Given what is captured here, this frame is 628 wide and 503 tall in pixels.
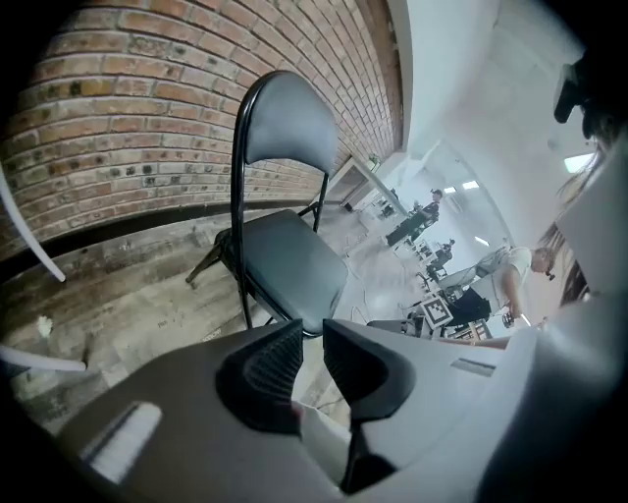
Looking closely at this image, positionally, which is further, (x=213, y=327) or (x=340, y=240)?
(x=340, y=240)

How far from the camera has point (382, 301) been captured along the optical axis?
1585mm

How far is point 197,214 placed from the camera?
27.58 inches

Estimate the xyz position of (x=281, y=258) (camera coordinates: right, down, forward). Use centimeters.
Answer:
(-9.5, 2.8, 42.2)

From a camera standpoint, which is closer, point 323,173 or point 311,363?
point 311,363

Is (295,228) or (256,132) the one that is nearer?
(256,132)

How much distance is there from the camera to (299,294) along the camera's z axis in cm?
38.6

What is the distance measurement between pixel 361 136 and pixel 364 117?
22.3cm

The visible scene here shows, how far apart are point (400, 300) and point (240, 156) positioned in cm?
241.5

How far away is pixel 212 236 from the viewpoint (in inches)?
28.82

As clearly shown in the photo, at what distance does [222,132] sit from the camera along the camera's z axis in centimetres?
45.1

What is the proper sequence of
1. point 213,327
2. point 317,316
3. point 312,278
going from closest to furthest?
point 317,316 → point 312,278 → point 213,327

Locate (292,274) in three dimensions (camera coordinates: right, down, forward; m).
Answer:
(-0.060, 0.071, 0.412)

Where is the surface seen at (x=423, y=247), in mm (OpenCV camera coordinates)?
(2866, -57, 3406)

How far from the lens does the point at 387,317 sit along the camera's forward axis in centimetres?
144.1

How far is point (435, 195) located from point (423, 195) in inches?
12.15

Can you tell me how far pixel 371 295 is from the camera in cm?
149.1

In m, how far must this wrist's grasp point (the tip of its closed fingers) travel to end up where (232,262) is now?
0.288

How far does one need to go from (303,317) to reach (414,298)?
292.8 cm

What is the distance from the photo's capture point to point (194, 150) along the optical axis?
1.420 feet

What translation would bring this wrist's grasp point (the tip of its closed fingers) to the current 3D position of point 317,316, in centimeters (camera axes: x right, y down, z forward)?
(0.1, 12.6, 26.5)

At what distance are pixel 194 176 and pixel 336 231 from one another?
1513mm

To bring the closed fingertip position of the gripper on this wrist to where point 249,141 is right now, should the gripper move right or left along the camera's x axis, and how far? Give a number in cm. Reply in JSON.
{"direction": "left", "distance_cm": 10.6}

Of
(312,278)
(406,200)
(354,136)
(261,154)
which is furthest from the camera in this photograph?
(406,200)

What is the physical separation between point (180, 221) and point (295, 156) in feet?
2.426

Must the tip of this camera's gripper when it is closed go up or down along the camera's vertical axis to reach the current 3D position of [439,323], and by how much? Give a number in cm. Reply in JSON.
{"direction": "down", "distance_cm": 10.9}

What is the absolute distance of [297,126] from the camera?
0.846ft
